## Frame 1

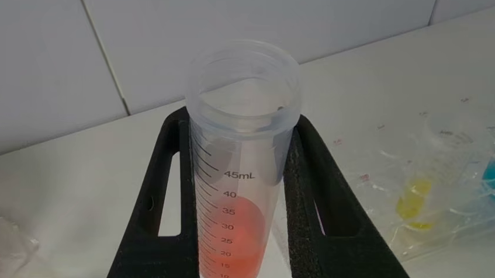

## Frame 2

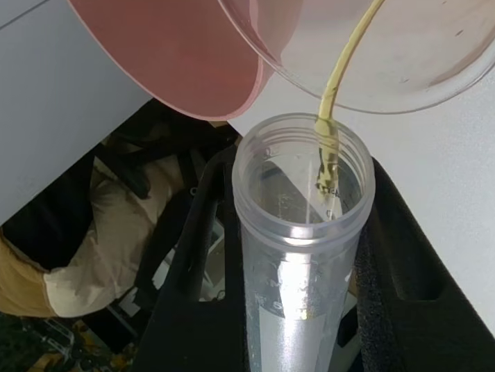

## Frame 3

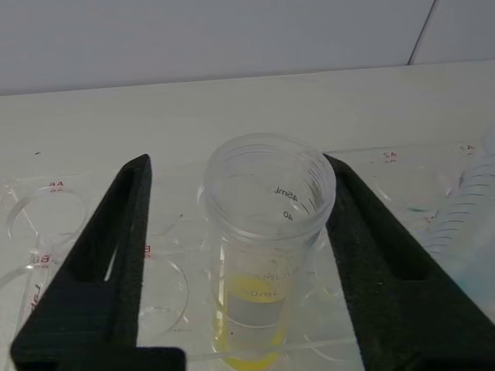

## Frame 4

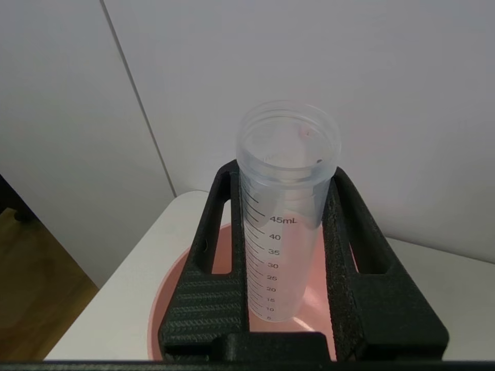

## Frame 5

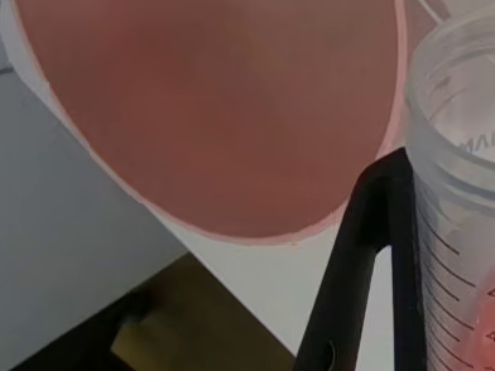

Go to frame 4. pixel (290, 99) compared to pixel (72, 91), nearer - pixel (290, 99)
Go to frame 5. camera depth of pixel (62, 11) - 29.7 cm
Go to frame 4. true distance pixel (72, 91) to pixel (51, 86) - 3.0 cm
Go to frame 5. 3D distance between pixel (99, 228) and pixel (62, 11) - 43.1 cm
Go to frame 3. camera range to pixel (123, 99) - 31.8 cm
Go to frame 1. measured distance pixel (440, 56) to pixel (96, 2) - 39.7 cm
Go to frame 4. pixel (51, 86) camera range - 36.4 cm
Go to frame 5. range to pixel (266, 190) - 27.9 cm
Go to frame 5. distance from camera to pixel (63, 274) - 73.3 cm
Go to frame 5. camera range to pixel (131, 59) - 30.7 cm
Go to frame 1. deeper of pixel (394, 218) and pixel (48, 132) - pixel (48, 132)
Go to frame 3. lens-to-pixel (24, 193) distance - 24.3 cm
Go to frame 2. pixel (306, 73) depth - 29.2 cm
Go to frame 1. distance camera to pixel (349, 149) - 39.0 cm
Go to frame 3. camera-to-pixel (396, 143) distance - 30.3 cm
